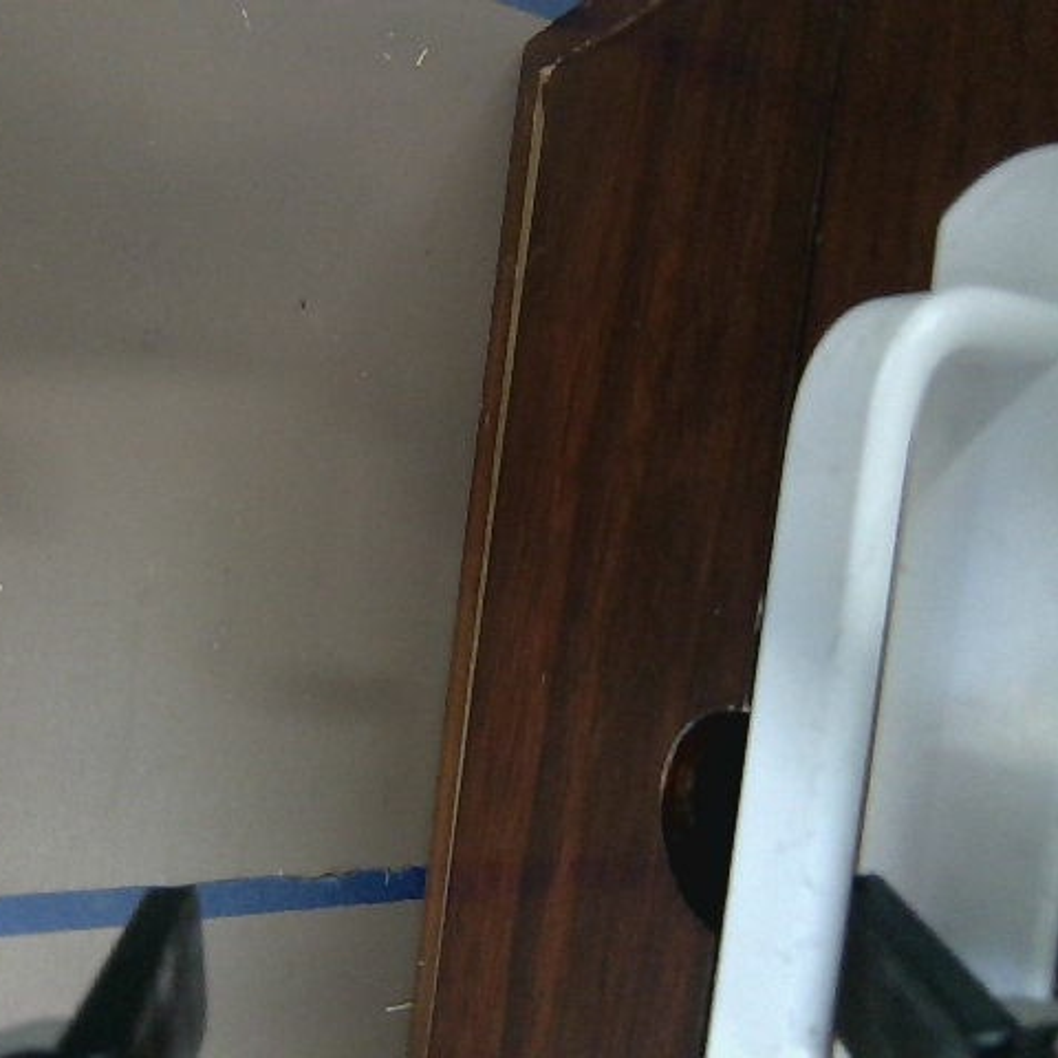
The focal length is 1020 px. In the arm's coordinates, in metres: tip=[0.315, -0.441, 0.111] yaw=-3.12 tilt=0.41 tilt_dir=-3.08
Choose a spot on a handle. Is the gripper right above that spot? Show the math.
Handle: pixel (825, 660)
Spot straight below the gripper: (300, 725)
Offset right in the picture ≈ 0.016 m
Offset up in the picture ≈ 0.047 m
Picture right, in the arm's axes = (cos(yaw), sin(yaw)) = (cos(-3.12), sin(-3.12)) = (-1.000, -0.022)
Picture up, in the arm's axes = (-sin(yaw), cos(yaw)) = (0.022, -1.000)
Move = offset right × picture right + offset up × picture up = 0.016 × (-1.000, -0.022) + 0.047 × (0.022, -1.000) = (-0.015, -0.047) m
Target = tip + move = (0.315, -0.441) + (-0.015, -0.047) = (0.300, -0.488) m
Distance to move = √((-0.015)² + (-0.047)²) = 0.049 m
Lined up (within 0.02 m)? 0.049 ≥ 0.02, so no
